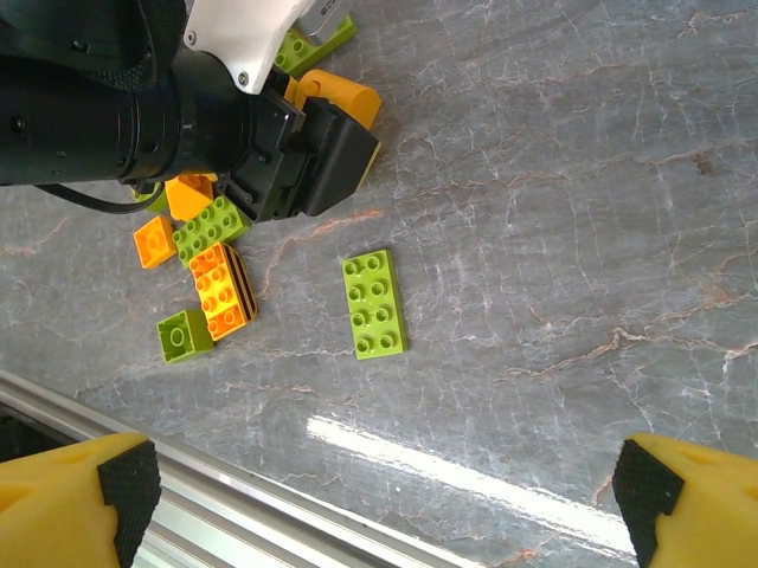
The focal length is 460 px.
In this image, is the lime flat lego at (376, 303) less than 28 centimetres from the tips of the fingers? Format: JSON
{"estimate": true}
Which way must you shift to be aligned with the small lime lego at (184, 334): left or right? Format: JSON
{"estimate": "left"}
What's the distance between the gripper's fingertips and the dark-striped orange lego at (219, 290) in centimetres? A rough figure will do. Format: JSON
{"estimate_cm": 26}
how much further forward from the fingertips to the small lime lego at (184, 334)
I need it in centimetres. A rough figure will do. Format: JSON
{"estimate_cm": 21}
